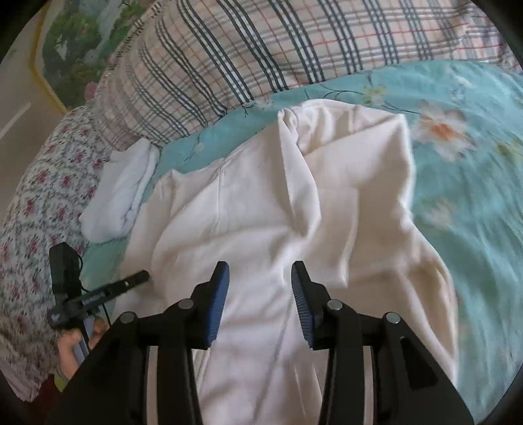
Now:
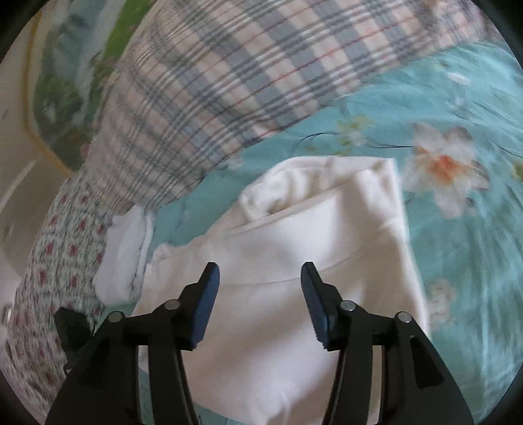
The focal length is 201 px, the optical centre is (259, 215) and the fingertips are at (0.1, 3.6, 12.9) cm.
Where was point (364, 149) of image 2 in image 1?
[382, 108]
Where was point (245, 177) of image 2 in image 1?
[273, 114]
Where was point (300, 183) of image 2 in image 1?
[329, 120]
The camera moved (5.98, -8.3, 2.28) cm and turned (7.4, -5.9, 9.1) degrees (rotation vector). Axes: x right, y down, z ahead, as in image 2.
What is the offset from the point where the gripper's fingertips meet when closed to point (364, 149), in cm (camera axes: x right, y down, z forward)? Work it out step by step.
Match in image 1: (382, 108)
Lens distortion: too large to triangulate
Depth ≈ 20.9 cm
Right of the camera ≈ 12.7 cm
Down from the camera ≈ -8.0 cm
Offset = (right, down, depth) - fingertips = (12.7, -8.0, 20.9) - (0.1, 3.6, 12.9) = (12.6, -11.6, 8.0) cm
If I closed now, would that point be between the fingertips? no
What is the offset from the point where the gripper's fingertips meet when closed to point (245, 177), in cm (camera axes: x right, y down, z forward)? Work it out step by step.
Match in image 1: (273, 114)
Lens distortion: too large to triangulate
Depth ≈ 34.2 cm
Right of the camera ≈ -2.5 cm
Down from the camera ≈ -6.6 cm
Offset = (right, down, depth) - fingertips = (-2.5, -6.6, 34.2) - (0.1, 3.6, 12.9) = (-2.6, -10.2, 21.3) cm
If I closed now, would that point be between the fingertips? no
